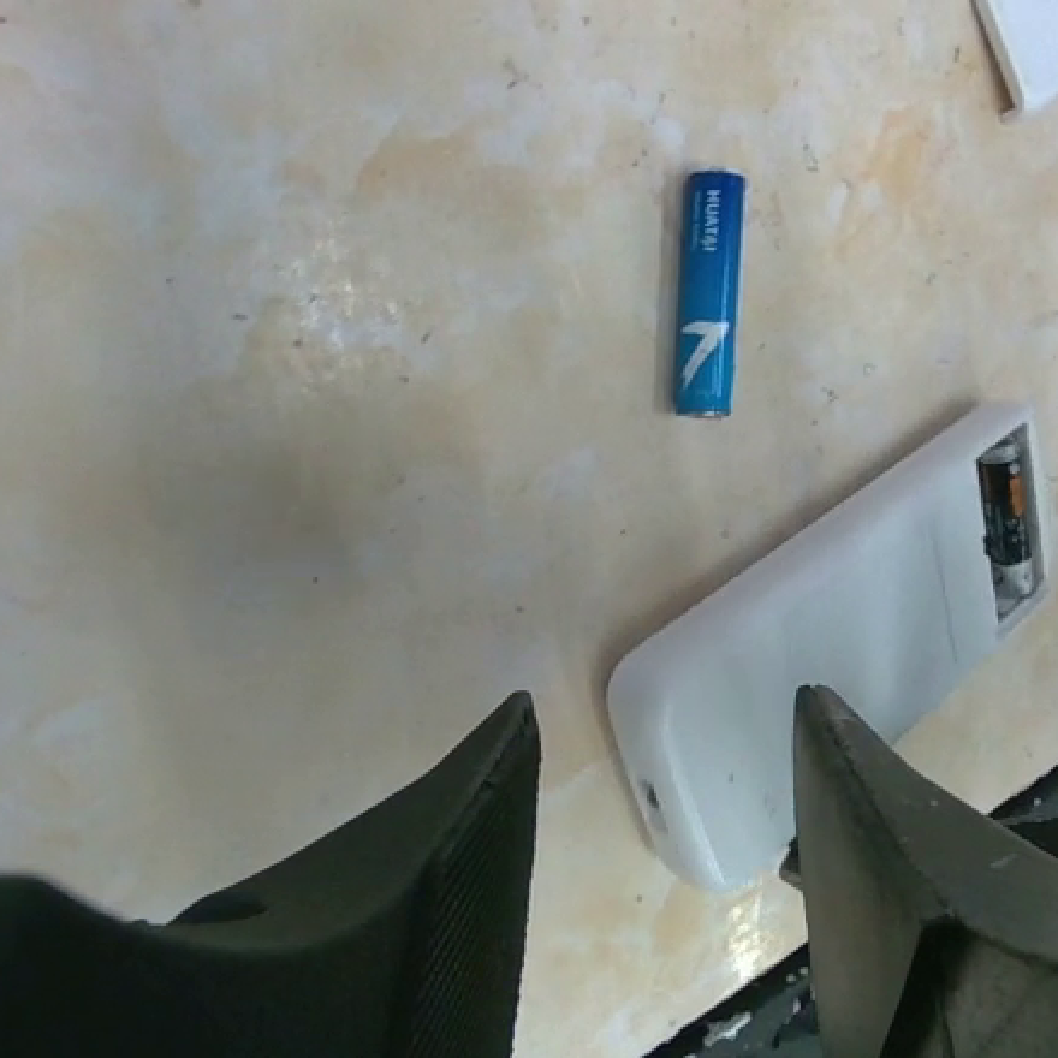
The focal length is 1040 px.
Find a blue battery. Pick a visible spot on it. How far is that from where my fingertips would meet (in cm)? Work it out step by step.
Where the fingertips would meet: at (673, 712), depth: about 14.9 cm
Blue battery: at (710, 251), depth: about 18.2 cm
Forward = object depth - fingertip depth = 18.2 - 14.9 = 3.3 cm
Right of the fingertips: about 0.6 cm
Down from the fingertips: about -7.6 cm
Straight-line distance = sqrt(forward^2 + right^2 + down^2) = sqrt(3.3^2 + 0.6^2 + (-7.6)^2) = 8.3 cm
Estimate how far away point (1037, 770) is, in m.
0.313
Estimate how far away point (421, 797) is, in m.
0.103
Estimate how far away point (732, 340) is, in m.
0.188
